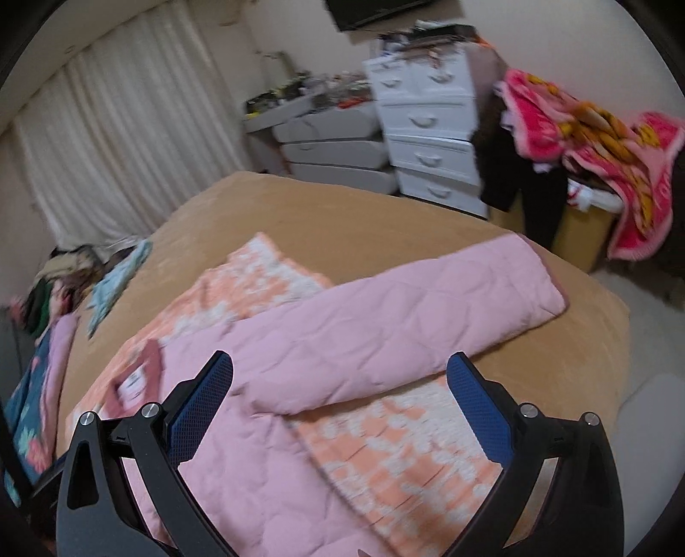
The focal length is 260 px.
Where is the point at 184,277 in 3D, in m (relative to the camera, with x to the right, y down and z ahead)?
(-0.451, -0.010, 0.667)

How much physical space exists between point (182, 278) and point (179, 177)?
2060 mm

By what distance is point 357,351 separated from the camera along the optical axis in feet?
0.938

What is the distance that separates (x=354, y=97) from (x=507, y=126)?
91.0cm

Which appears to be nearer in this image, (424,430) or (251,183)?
(424,430)

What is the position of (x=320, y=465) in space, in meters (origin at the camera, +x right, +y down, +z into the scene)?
(-0.022, 0.199, 0.233)

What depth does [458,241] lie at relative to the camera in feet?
1.295

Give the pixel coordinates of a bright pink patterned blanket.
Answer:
(600, 142)

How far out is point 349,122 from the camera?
126.1 centimetres

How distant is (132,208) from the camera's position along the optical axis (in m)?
1.871

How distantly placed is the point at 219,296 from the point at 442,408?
0.471 m

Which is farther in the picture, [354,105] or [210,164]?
[210,164]

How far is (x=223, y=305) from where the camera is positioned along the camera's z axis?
49.1 cm

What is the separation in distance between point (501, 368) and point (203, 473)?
1.275ft

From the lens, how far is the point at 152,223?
6.816ft

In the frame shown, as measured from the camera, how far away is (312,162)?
5.780 feet

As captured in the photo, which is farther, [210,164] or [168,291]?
[210,164]

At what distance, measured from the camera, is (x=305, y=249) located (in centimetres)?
52.8
